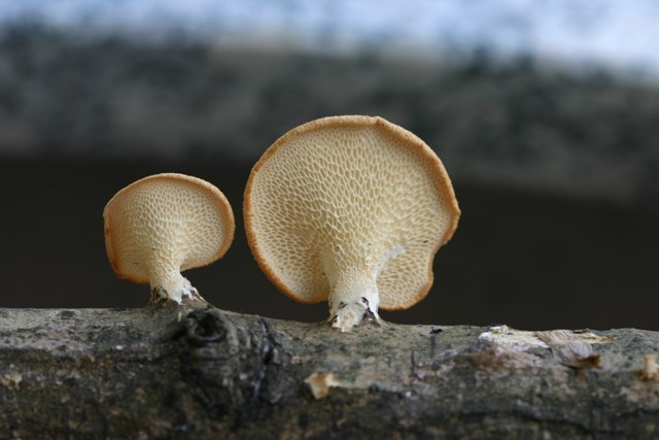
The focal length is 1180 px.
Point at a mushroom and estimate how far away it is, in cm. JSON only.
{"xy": [350, 216], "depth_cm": 21.8}
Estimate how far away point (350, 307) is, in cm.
20.9
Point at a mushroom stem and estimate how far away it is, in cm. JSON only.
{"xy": [353, 300], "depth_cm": 21.1}
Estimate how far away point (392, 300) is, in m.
0.24
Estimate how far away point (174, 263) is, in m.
0.22
